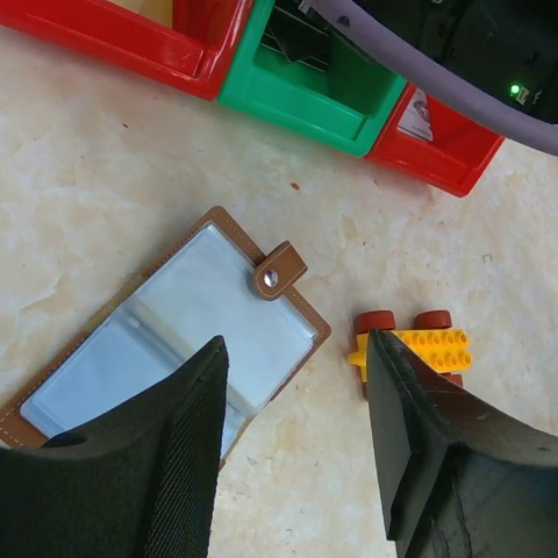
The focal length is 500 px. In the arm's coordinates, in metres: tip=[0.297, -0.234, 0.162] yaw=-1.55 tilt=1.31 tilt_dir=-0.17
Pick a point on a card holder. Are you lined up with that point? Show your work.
Card holder: pixel (215, 291)
Going straight down, the gripper lands at: (143, 401)
Offset right in the picture: about 0.024 m
Offset up in the picture: about 0.059 m
Picture right, in the arm's axes = (cos(yaw), sin(yaw)) = (cos(-1.55), sin(-1.55)) = (0.021, -1.000)
Picture up, in the arm's axes = (-sin(yaw), cos(yaw)) = (1.000, 0.021)
Move = offset right * picture right + offset up * picture up = 0.024 * (0.021, -1.000) + 0.059 * (1.000, 0.021) = (0.060, -0.023) m
Goal = tip + move = (0.297, -0.234) + (0.060, -0.023) = (0.357, -0.257) m
Length of the move = sqrt(0.060^2 + (-0.023)^2) = 0.064 m
Lined up (within 0.02 m)? 0.064 >= 0.02, so no
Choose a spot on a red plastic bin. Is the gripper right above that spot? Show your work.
Red plastic bin: pixel (181, 55)
Going straight down, the gripper lands at: (143, 401)
Offset right in the picture: about -0.017 m, after correcting for the viewing angle (in raw pixels, the point is right of the landing spot)
Offset up in the picture: about 0.184 m
Picture right, in the arm's axes = (cos(yaw), sin(yaw)) = (cos(-1.55), sin(-1.55)) = (0.021, -1.000)
Picture up, in the arm's axes = (-sin(yaw), cos(yaw)) = (1.000, 0.021)
Move = offset right * picture right + offset up * picture up = -0.017 * (0.021, -1.000) + 0.184 * (1.000, 0.021) = (0.184, 0.021) m
Goal = tip + move = (0.297, -0.234) + (0.184, 0.021) = (0.481, -0.213) m
Length of the move = sqrt(0.184^2 + 0.021^2) = 0.185 m
Lined up (within 0.02 m)? 0.185 >= 0.02, so no
